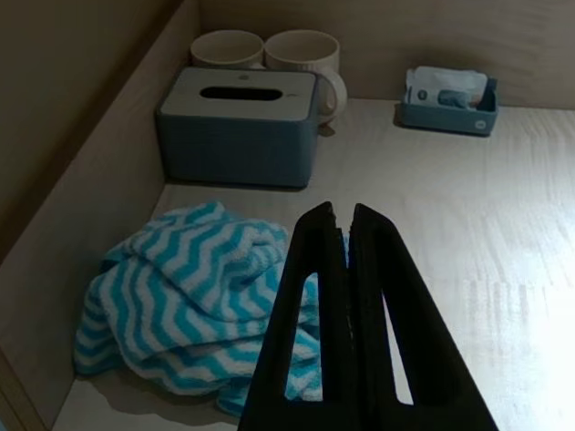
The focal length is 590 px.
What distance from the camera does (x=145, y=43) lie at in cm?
59.7

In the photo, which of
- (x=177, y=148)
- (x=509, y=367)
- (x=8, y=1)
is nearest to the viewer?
(x=8, y=1)

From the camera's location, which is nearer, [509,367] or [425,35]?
[509,367]

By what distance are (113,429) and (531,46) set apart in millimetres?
637

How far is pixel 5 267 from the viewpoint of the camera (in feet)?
1.229

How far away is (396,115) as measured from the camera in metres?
0.772

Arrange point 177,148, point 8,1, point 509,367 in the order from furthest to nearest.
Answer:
1. point 177,148
2. point 509,367
3. point 8,1

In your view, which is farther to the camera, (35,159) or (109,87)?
(109,87)

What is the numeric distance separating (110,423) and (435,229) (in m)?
0.364

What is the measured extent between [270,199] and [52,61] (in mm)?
275

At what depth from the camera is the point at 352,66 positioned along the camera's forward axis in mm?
776

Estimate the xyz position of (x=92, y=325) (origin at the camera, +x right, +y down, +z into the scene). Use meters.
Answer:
(-0.153, 0.087, 0.461)

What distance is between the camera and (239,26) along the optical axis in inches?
29.79

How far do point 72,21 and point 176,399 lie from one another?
1.010 feet

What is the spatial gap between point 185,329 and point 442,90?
47.0cm

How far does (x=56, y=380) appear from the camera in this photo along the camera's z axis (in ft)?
1.478

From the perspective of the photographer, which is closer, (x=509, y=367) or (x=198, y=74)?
(x=509, y=367)

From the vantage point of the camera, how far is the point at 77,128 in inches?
19.13

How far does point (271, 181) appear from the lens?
2.134 ft

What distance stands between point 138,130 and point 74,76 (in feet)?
0.352

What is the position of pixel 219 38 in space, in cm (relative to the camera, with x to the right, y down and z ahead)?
(-8.3, -21.5, 73.4)

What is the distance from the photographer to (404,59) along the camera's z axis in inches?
29.97

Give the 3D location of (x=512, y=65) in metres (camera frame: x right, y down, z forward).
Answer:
(0.282, -0.188, 0.750)
